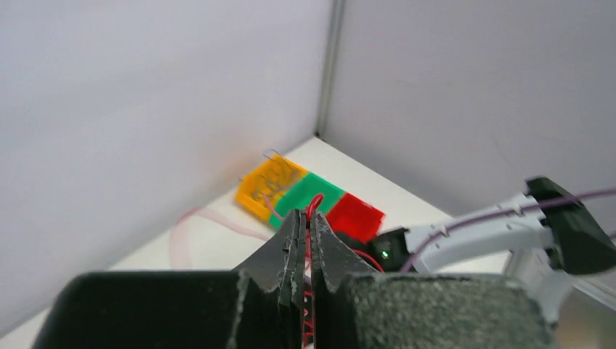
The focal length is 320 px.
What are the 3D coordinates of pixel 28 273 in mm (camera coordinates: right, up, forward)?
(-542, -182, 595)

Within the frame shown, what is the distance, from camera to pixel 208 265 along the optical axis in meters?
0.727

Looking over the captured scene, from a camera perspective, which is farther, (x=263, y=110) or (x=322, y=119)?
(x=322, y=119)

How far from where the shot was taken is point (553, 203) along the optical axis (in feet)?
1.191

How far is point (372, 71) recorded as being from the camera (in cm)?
91.2

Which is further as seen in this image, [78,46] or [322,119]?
[322,119]

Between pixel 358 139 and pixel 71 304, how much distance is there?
1.068 meters

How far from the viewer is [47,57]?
1.480 feet

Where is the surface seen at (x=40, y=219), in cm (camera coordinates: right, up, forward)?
(-49.0, -7.6, 55.9)

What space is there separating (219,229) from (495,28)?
779 mm

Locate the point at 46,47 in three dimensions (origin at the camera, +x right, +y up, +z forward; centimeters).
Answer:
(-38.0, 18.6, 44.5)

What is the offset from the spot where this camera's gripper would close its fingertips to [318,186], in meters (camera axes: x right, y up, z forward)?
(0.018, -0.006, 0.729)

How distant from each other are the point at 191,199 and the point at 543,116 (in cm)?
86.3

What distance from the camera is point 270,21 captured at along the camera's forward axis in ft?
2.405

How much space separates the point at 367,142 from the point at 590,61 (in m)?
0.588

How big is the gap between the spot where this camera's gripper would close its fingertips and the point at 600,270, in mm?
447

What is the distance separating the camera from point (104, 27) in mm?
485

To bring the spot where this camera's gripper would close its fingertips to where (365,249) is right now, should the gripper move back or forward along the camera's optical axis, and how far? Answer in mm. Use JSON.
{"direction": "forward", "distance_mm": 360}

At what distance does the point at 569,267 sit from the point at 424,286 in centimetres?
49.3

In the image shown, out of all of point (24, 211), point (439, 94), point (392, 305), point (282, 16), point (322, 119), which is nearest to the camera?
point (392, 305)

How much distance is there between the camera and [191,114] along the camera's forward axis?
27.40 inches

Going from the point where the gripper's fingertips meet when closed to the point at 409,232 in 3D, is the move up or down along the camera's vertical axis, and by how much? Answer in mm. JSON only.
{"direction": "down", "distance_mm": 62}

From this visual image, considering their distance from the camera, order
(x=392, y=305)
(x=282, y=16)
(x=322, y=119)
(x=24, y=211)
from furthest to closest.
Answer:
(x=322, y=119) → (x=282, y=16) → (x=24, y=211) → (x=392, y=305)

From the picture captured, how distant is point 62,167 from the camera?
21.35 inches

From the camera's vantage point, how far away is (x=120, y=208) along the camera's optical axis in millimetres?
679

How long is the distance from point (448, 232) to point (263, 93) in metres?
0.599

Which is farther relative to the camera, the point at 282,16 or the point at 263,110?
the point at 263,110
